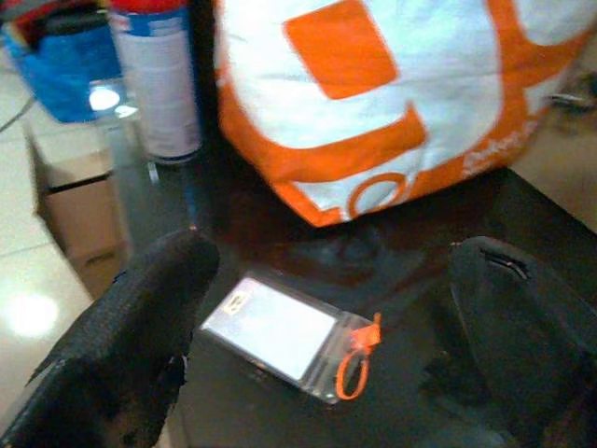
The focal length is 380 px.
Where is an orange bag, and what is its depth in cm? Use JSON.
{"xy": [364, 105], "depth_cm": 24.6}
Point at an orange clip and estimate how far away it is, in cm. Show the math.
Pixel: (367, 336)
Edges: (343, 398), (369, 325)
Size in the image = √((369 - 343)² + (398 - 325)²) = 77 px
True size ≈ 4.8 cm
Depth = focal length × true size / size in the image = 380 × 4.8 / 77 = 23.7 cm
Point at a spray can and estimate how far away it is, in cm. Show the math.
Pixel: (150, 28)
Edges: (126, 83), (193, 76)
Size in the image = √((193 - 126)² + (83 - 76)²) = 67 px
True size ≈ 5.3 cm
Depth = focal length × true size / size in the image = 380 × 5.3 / 67 = 30.1 cm
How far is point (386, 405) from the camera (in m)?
0.23
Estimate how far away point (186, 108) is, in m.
0.33
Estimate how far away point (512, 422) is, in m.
0.07
